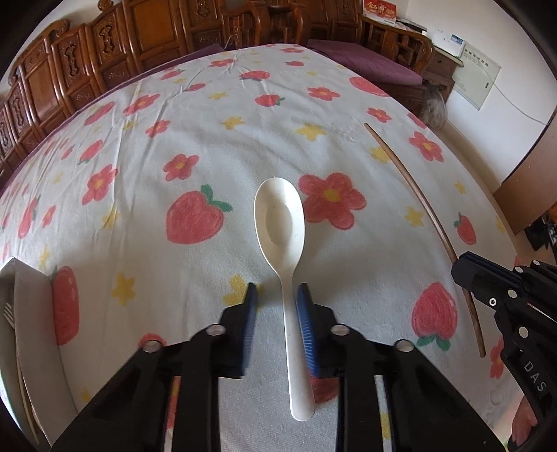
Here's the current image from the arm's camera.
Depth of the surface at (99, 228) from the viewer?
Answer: I'd estimate 5.8 in.
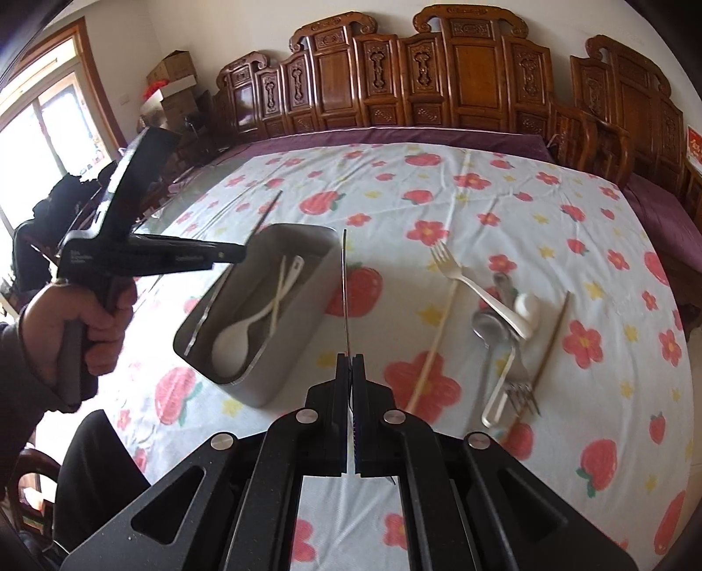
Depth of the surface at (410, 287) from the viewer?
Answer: I'd estimate 11.5 in.
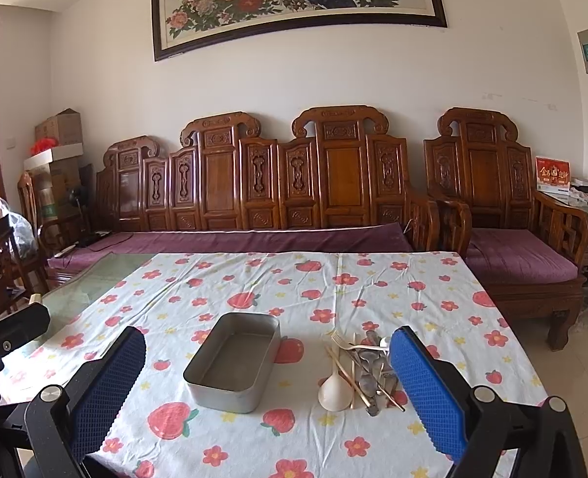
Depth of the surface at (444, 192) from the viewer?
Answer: I'd estimate 55.6 in.
